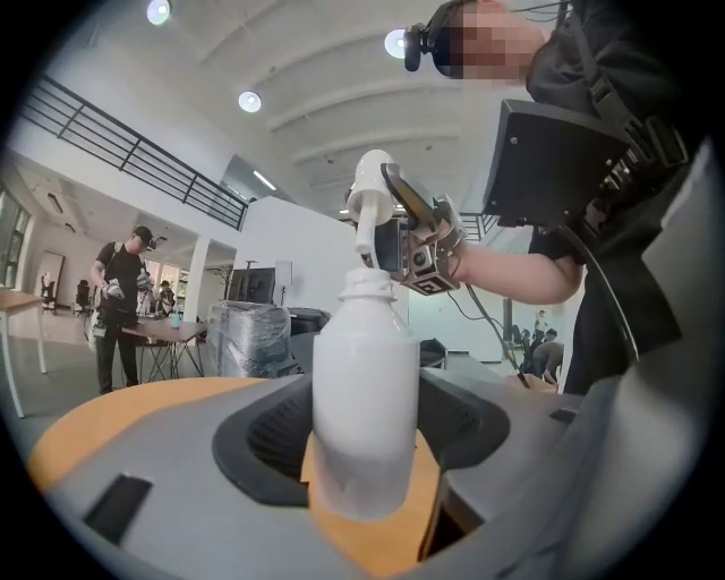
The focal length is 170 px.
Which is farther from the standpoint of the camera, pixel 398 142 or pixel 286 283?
pixel 398 142

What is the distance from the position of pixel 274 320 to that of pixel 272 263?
245.8 cm

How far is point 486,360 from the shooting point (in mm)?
4649

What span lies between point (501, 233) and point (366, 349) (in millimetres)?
3894

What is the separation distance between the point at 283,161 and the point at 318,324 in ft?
20.276

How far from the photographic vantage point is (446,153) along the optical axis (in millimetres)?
4375

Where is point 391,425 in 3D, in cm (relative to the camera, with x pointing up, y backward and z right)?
(-6.7, -6.8, 1.5)

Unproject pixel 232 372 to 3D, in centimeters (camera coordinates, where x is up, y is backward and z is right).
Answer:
(-70.5, -110.8, -103.5)

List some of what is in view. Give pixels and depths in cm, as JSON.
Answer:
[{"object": "bottle", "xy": [365, 397], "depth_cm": 6.9}]

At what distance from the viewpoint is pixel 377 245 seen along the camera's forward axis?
0.231 metres

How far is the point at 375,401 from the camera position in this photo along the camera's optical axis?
69mm

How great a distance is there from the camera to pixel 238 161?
3.861 meters

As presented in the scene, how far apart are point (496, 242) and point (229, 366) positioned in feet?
14.862

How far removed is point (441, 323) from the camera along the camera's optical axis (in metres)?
5.293

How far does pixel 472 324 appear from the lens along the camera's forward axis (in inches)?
197.53

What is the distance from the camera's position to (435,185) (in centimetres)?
572.5

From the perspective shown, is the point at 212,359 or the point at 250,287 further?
the point at 250,287

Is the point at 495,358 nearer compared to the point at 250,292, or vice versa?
the point at 250,292
